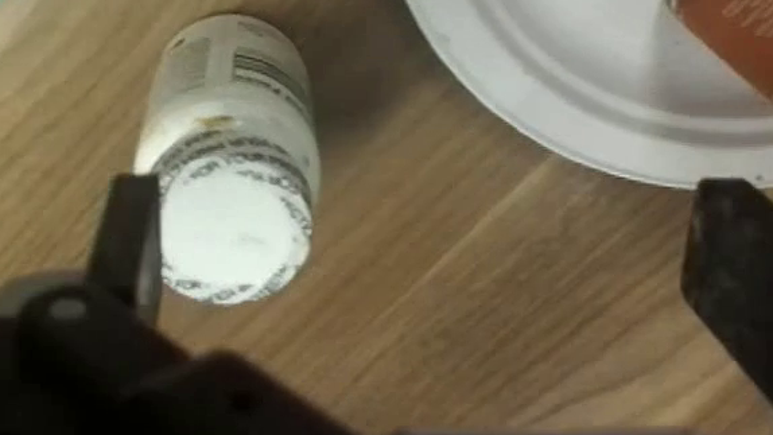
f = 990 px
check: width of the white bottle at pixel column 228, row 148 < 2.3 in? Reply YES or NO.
YES.

